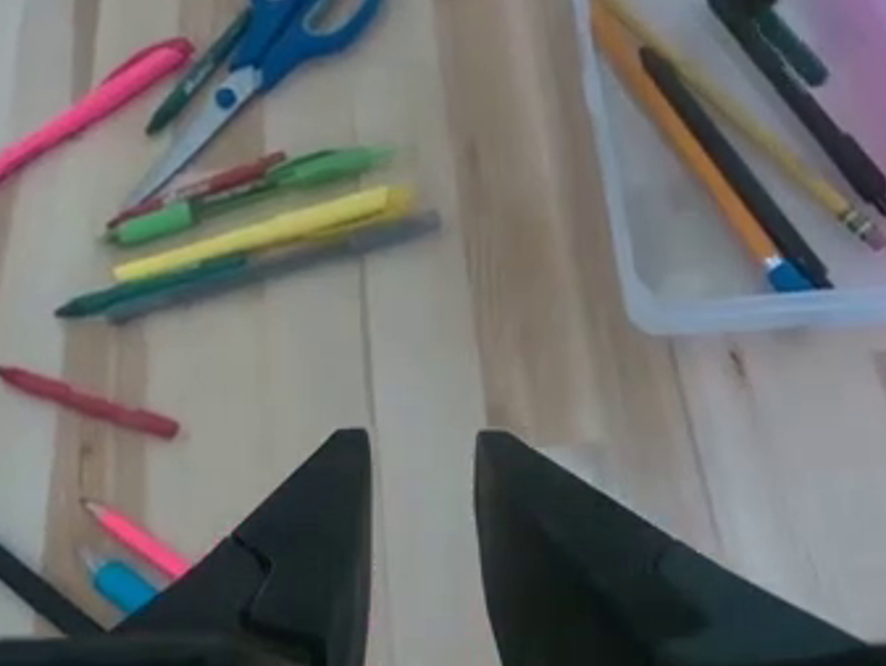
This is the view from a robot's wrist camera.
Are my fingertips within 0.4 m of the blue pen at pixel x=114, y=588? (yes/no)
Yes
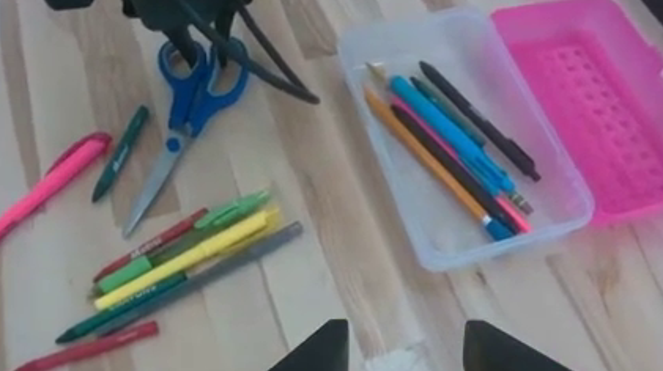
Are my fingertips within 0.61 m of the black pen at pixel x=506, y=145? (yes/no)
Yes
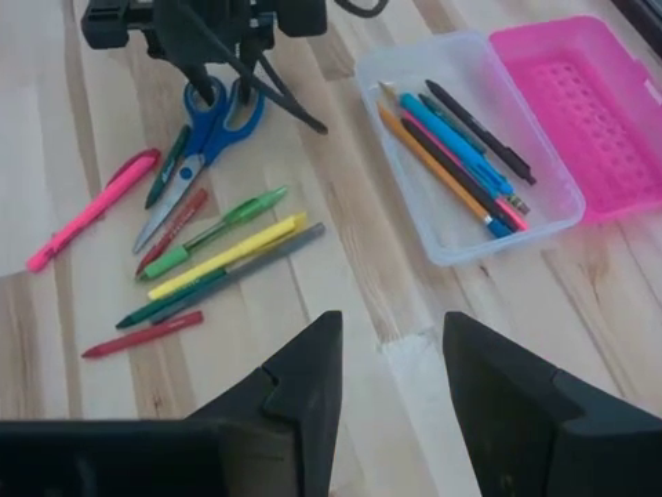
Are my fingertips within 0.5 m of the black pen at pixel x=513, y=160? (yes/no)
Yes
